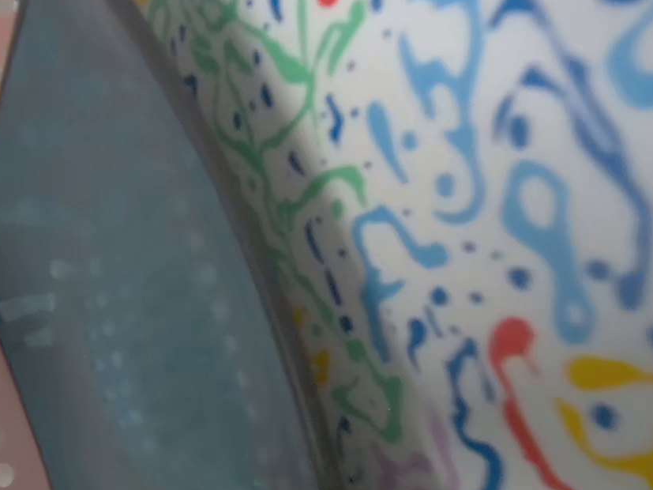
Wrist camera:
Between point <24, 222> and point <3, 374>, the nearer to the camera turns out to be point <24, 222>.
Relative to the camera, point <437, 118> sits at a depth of 0.070 meters.
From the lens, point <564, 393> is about 0.067 meters away.
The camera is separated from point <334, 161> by 0.082 meters.
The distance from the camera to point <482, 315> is 0.072 meters.
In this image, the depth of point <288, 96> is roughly 0.086 meters.
